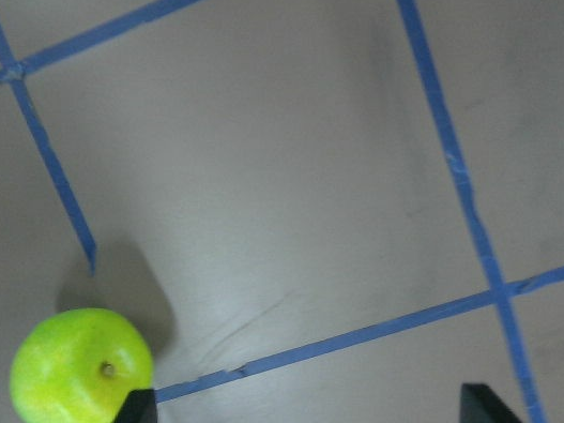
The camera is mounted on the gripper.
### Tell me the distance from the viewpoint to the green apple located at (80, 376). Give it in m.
Approximately 0.281 meters.

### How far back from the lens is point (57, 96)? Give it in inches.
Roughly 12.3 inches from the viewpoint.

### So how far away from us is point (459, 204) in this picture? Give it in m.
Roughly 0.311 meters from the viewpoint.

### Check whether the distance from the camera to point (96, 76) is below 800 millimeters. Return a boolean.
True

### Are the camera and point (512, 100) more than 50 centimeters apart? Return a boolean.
False

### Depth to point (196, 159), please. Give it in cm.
About 31.5 centimeters.

